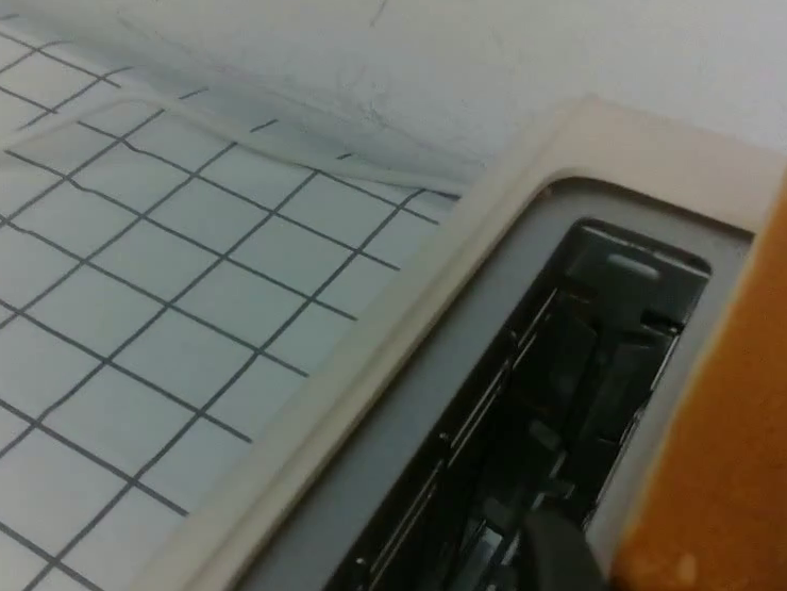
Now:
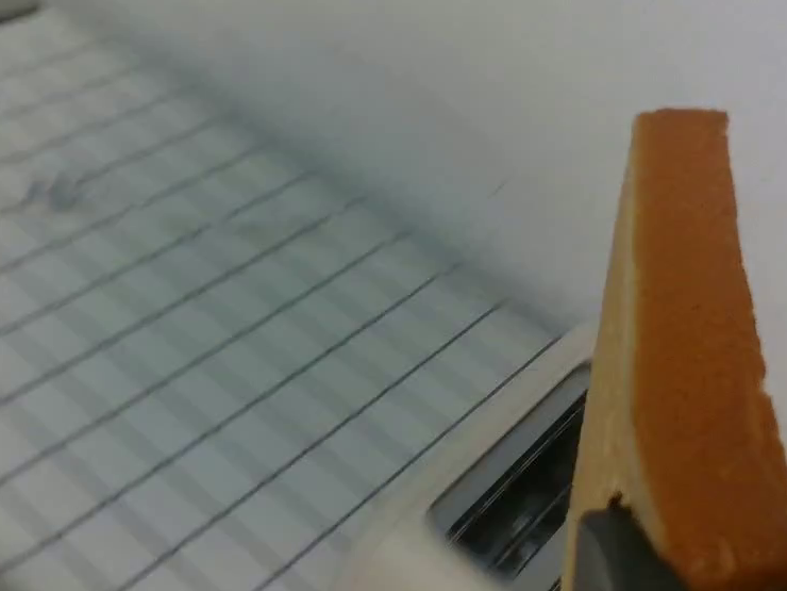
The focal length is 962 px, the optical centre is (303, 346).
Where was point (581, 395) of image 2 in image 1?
[562, 234]
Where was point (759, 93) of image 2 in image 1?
out of view
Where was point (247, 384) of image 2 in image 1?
[38, 370]
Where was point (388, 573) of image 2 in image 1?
out of view
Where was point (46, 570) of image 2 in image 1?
out of view
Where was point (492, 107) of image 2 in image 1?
out of view
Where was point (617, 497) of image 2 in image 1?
on the gripper
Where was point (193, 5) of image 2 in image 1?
out of view
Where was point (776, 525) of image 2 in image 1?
on the gripper
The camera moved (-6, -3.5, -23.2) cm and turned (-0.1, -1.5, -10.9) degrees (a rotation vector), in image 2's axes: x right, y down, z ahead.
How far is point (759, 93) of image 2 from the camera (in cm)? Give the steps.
Match in image 1: out of view, so can't triangulate
Estimated depth ≈ 52.9 cm
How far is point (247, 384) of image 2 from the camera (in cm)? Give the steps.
Match in image 1: (38, 370)
Lens distortion: small
Without the rotation = (38, 370) rotated by (0.1, 1.5, 10.9) degrees = (65, 320)
Shift in x = 65 − 247 = -182 px
Pixels from centre = 65 − 303 = -238 px
Depth = (focal length × move right − pixels from centre × move ahead) ÷ shift = (962 × (-6) − (-238) × (-23.2)) ÷ (-182) = (-5772 − 5521.6) ÷ (-182) = -11293.6 ÷ (-182) = 62.1 cm
